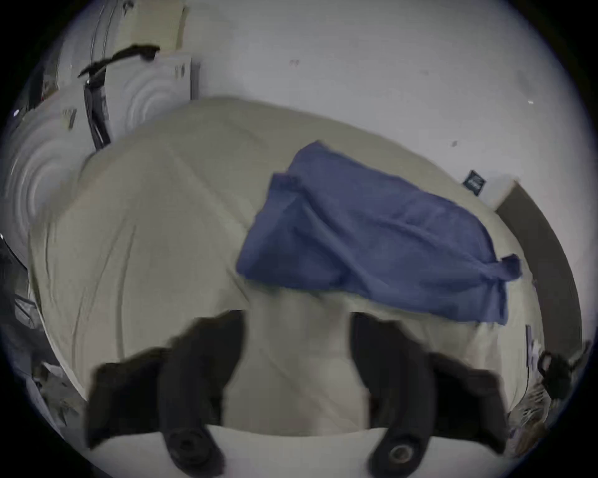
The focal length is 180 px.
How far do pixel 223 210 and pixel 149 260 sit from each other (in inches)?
4.51

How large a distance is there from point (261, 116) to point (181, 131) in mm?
276

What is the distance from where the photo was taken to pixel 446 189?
50.9 cm

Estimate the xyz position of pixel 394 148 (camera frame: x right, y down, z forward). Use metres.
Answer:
(0.413, -0.398, 0.630)

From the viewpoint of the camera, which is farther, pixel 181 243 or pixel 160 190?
pixel 160 190

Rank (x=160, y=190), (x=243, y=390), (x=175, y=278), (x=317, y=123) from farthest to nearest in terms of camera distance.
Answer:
1. (x=317, y=123)
2. (x=160, y=190)
3. (x=175, y=278)
4. (x=243, y=390)

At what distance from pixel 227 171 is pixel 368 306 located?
290 millimetres

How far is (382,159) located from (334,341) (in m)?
0.521

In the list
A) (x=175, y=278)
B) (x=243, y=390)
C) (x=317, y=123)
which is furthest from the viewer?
(x=317, y=123)

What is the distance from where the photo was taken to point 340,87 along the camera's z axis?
655 millimetres

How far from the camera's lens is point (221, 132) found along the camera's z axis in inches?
14.49

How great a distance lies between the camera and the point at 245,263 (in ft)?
0.564

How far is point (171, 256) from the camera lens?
0.539 ft

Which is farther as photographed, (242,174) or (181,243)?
(242,174)

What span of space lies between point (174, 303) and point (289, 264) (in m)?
0.125

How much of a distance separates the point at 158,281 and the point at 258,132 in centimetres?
41.1

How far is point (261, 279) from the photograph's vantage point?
0.548ft

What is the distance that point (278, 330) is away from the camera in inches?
5.84

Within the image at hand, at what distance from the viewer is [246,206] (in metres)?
0.228

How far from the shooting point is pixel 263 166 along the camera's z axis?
295 mm

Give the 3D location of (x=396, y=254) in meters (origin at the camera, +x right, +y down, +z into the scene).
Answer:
(0.131, 0.020, 0.214)

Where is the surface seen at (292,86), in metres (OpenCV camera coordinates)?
(-0.037, -0.806, 0.698)

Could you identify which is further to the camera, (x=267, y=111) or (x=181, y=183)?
(x=267, y=111)
